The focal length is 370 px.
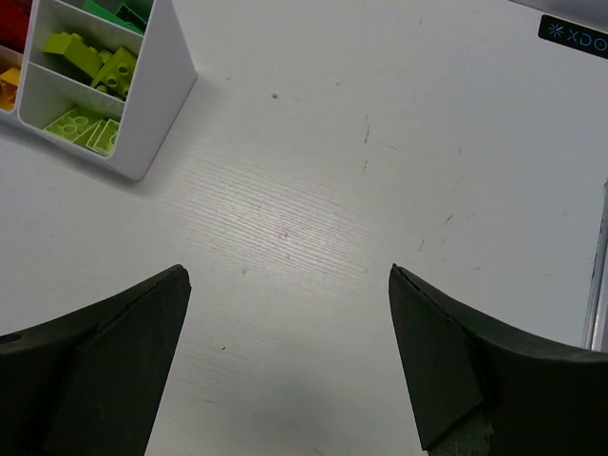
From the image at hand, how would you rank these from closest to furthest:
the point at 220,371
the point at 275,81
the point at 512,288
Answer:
the point at 220,371, the point at 512,288, the point at 275,81

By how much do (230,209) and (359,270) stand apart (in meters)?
0.149

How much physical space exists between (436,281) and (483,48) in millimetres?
285

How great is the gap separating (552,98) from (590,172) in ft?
0.316

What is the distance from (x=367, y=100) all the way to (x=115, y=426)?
0.401 meters

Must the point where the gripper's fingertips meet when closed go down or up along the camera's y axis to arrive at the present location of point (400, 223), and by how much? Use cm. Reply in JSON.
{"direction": "up", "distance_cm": 2.7}

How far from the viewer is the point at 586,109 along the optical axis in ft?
1.416

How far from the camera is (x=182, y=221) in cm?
38.7

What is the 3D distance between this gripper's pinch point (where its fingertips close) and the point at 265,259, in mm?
237

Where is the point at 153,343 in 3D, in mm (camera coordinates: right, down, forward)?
(-47, 34, 115)

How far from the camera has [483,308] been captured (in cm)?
38.6

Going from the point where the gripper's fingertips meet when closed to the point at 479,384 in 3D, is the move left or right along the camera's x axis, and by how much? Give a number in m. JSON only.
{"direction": "right", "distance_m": 0.042}

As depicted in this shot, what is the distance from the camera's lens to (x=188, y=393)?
0.358 meters

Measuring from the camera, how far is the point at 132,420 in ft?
0.334

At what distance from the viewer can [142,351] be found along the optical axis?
4.24 inches

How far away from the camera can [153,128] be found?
36.7cm

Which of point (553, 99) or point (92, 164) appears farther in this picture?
point (553, 99)

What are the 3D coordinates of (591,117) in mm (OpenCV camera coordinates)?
(336, -136, 430)

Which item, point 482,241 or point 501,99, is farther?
point 501,99

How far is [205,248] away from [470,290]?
28.0cm

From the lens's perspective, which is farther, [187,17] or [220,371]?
[187,17]

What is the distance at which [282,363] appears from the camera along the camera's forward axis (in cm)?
36.7

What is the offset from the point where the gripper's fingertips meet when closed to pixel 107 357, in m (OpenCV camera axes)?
(-0.041, 0.013, -0.060)

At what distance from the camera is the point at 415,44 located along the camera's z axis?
0.435 m

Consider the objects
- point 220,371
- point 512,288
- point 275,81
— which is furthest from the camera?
point 275,81

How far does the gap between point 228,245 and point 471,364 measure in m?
0.328

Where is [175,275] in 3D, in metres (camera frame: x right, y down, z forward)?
(-0.047, 0.015, 0.135)
